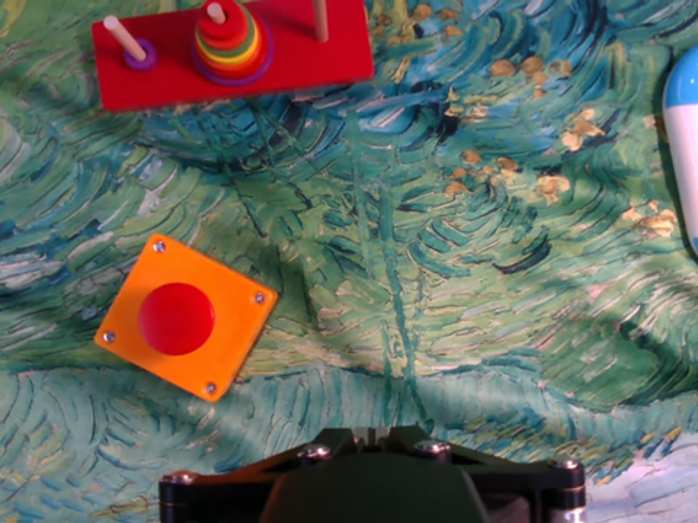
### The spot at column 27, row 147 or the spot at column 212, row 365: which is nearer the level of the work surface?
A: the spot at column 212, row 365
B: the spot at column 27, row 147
B

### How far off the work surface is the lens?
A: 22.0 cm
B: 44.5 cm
B

